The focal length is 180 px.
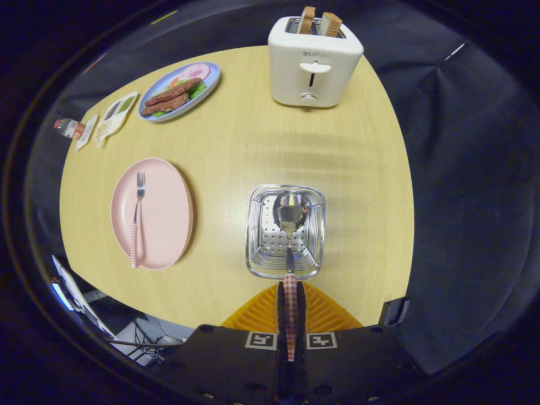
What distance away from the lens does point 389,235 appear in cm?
25.7

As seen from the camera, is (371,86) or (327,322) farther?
(371,86)

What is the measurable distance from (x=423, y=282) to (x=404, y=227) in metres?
0.319

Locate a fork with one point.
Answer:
[136,220]

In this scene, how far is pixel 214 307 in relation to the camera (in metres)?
0.267

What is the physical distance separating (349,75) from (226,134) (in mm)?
231

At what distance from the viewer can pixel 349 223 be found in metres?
0.265

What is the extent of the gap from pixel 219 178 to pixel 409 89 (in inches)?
34.01

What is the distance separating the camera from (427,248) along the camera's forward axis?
420 mm

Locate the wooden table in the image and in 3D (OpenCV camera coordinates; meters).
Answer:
(281, 145), at (0.017, -0.108, 0.288)

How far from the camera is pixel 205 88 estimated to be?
293 millimetres

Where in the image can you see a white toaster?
(314, 64)

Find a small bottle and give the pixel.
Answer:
[68,129]

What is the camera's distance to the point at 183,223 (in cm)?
27.5

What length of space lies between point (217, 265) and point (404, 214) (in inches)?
13.46

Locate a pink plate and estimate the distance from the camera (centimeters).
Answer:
(166, 213), 28.0 centimeters

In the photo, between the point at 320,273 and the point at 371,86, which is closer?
the point at 320,273

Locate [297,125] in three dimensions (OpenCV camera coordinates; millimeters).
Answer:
(43, -156, 289)

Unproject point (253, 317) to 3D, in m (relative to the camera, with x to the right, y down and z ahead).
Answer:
(-0.013, 0.077, 0.086)

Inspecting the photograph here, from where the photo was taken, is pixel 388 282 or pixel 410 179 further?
pixel 410 179

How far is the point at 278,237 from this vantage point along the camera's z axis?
0.824ft

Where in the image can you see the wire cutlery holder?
(256,225)

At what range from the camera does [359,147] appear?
278 millimetres
